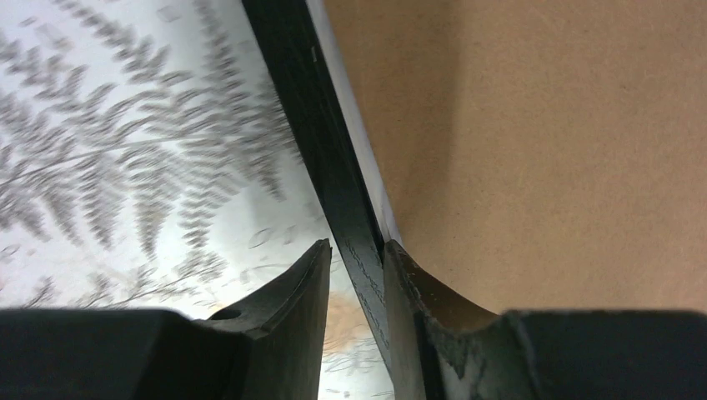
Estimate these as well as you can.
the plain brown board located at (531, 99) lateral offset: Right: 6 cm.
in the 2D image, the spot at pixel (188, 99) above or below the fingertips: Above.
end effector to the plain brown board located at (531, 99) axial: 3 cm.
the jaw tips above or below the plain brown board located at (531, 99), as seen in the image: Below.
